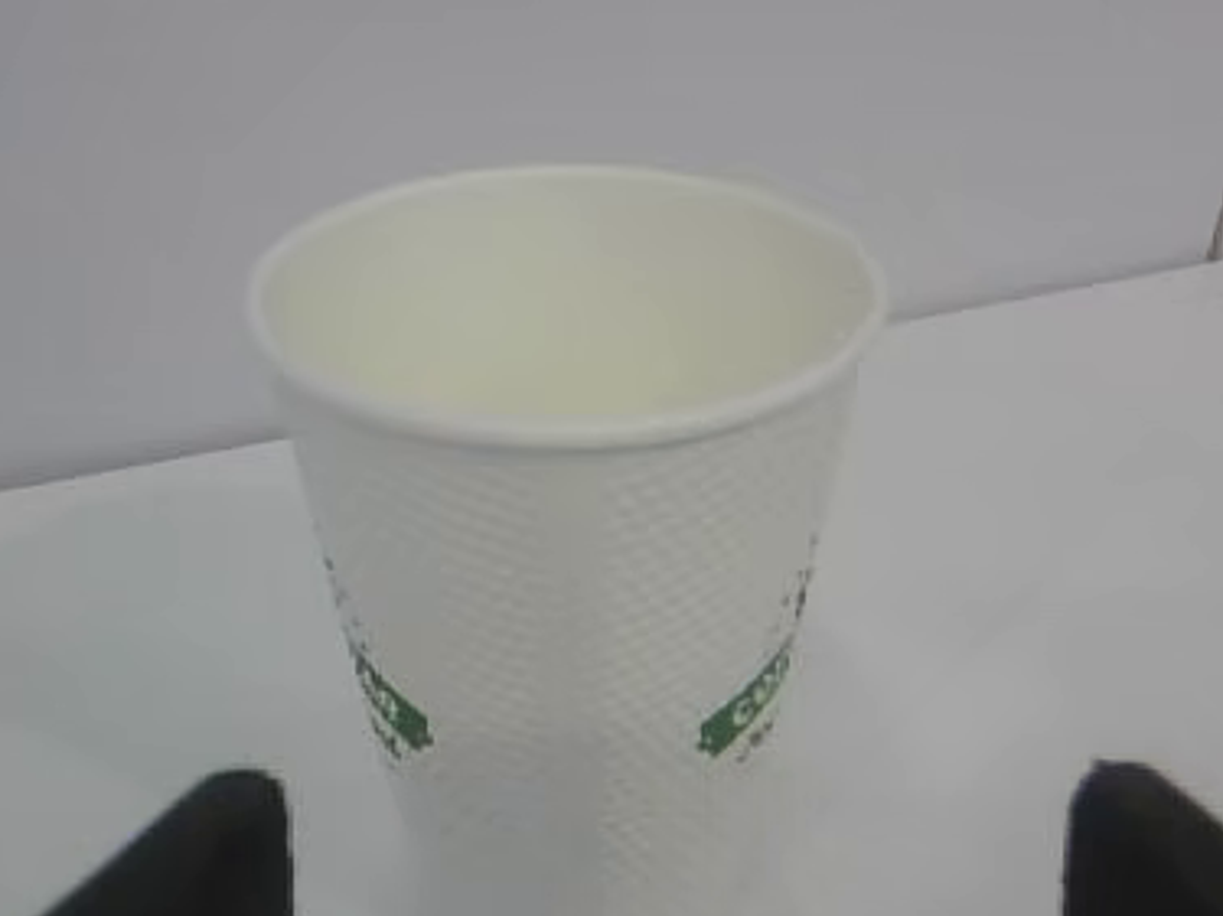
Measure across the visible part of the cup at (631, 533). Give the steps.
Physical size ≈ 13.7 cm
Edges: (528, 167), (733, 895)
Apparent size = √((733 − 528)² + (895 − 167)²) = 756 px
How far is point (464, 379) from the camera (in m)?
0.285
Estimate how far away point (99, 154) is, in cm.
39.9
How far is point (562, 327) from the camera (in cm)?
29.3
